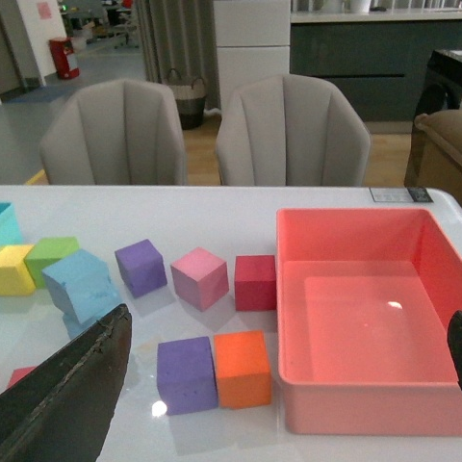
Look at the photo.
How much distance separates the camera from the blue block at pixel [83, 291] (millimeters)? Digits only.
474
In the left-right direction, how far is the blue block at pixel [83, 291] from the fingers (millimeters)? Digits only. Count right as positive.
-227
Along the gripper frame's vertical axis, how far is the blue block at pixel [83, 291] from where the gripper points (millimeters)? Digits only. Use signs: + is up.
-228
